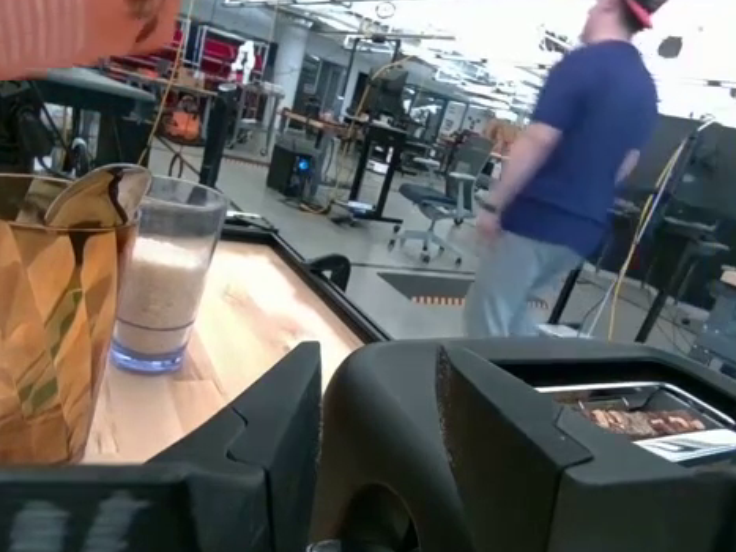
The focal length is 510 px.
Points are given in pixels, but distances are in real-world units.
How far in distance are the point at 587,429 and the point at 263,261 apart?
70.3cm

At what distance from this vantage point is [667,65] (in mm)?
4972

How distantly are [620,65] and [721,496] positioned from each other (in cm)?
179.0

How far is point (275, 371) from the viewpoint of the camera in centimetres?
8.7

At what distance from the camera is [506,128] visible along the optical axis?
532.2cm

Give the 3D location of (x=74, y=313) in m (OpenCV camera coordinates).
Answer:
(-0.144, 0.018, 0.236)

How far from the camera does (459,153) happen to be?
468.8cm

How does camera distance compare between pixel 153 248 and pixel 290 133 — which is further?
pixel 290 133

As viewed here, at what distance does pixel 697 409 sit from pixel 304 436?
0.23 m

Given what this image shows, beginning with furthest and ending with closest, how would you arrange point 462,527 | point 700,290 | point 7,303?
point 700,290, point 7,303, point 462,527

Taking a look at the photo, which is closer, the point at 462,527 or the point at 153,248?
the point at 462,527

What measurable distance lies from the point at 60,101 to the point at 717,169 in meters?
3.36

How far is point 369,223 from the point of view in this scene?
5.53m

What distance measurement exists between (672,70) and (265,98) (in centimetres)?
405.3

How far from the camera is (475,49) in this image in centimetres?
556.6

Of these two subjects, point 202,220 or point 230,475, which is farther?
point 202,220

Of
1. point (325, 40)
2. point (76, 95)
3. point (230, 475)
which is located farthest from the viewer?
point (325, 40)

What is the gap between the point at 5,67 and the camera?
8.65 inches

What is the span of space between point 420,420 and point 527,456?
0.08 metres

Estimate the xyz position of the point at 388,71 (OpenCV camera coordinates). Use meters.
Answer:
(0.199, -2.100, 5.250)

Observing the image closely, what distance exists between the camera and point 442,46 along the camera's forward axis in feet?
18.16

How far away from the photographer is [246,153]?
226.61 inches

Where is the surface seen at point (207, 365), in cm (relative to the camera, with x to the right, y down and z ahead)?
(-14.1, 7.8, 43.3)
